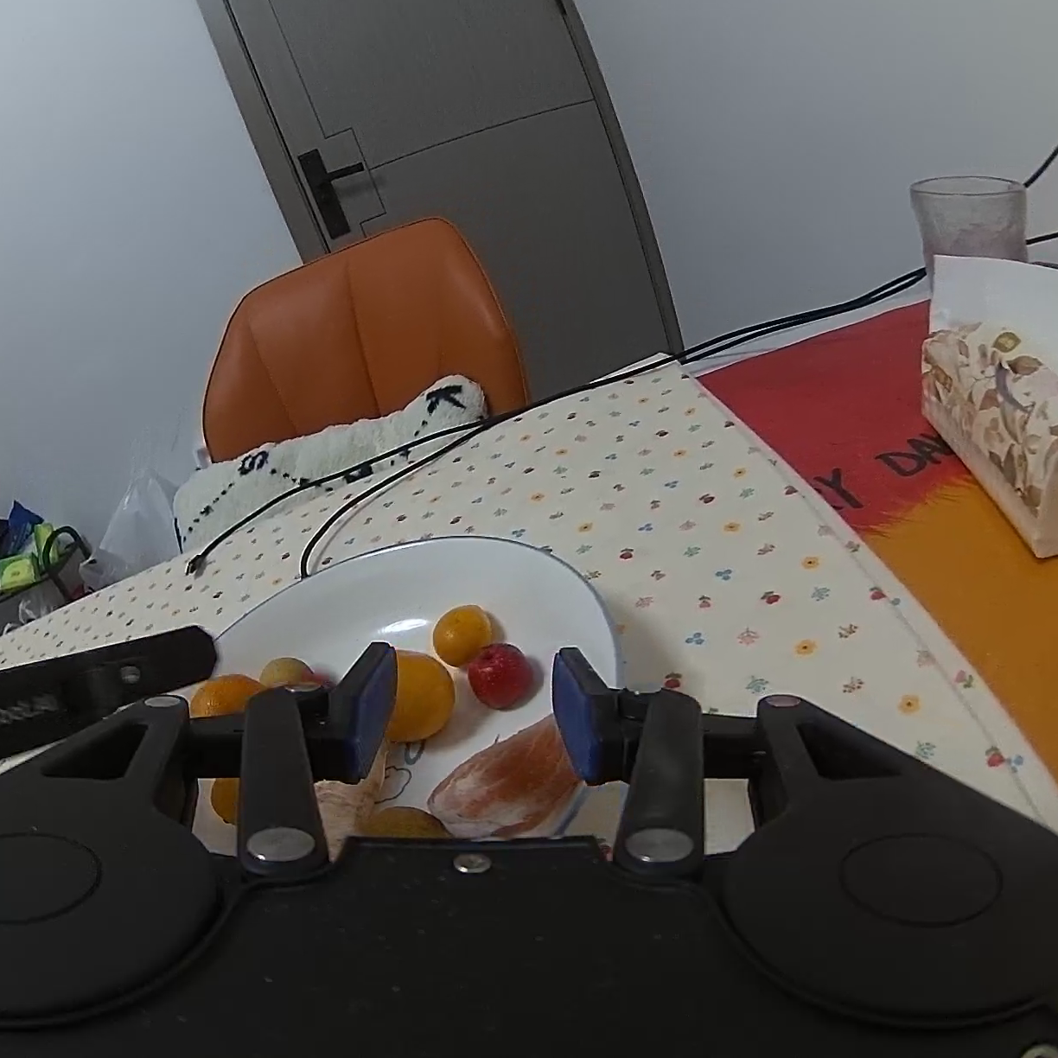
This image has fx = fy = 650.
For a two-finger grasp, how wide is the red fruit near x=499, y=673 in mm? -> 23 millimetres.
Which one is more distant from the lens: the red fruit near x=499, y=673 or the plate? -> The plate.
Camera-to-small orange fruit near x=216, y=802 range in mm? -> 213 millimetres.
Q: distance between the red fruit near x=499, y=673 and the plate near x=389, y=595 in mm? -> 85 millimetres.
